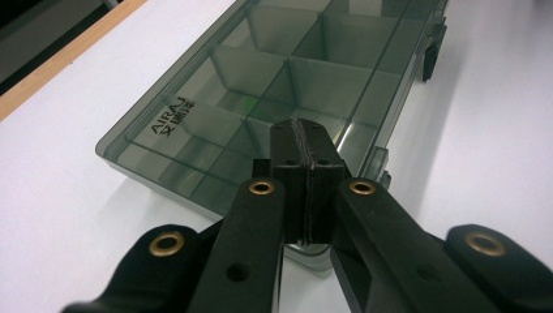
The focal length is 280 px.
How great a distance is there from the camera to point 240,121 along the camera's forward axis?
142 mm

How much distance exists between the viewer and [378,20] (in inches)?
6.75

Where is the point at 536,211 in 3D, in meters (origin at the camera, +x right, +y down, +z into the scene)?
(0.120, 0.026, 0.128)

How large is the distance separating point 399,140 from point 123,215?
0.175 meters

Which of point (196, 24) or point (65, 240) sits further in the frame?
point (196, 24)

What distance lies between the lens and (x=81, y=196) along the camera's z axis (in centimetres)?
19.3

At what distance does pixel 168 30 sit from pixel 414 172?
0.283 metres

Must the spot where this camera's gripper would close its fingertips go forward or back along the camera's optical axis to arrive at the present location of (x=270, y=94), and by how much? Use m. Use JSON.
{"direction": "forward", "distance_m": 0.045}

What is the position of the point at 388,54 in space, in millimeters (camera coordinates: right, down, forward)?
(58, -53, 145)

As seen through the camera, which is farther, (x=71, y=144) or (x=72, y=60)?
(x=72, y=60)

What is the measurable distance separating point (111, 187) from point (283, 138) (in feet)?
0.492

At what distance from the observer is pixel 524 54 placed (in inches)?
7.18

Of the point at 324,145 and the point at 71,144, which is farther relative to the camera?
the point at 71,144

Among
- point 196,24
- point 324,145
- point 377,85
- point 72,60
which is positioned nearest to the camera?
point 324,145

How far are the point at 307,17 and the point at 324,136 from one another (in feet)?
0.410

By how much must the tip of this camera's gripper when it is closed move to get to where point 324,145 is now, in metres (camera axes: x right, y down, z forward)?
(0.006, -0.010, -0.018)

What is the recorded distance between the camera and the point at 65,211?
0.188 metres

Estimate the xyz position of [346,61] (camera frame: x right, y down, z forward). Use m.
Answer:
(0.052, -0.068, 0.205)

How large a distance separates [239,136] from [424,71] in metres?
0.128

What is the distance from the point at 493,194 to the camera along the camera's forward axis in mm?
137

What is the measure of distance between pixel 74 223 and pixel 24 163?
9.3 centimetres

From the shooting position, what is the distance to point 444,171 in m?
0.149

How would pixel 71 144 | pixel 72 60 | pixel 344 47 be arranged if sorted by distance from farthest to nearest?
pixel 72 60, pixel 71 144, pixel 344 47

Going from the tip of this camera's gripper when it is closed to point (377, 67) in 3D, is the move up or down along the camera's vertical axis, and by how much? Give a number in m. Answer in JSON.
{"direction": "up", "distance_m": 0.051}

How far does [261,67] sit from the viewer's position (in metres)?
0.180

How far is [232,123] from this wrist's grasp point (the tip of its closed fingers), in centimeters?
5.0

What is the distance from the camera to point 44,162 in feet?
0.726
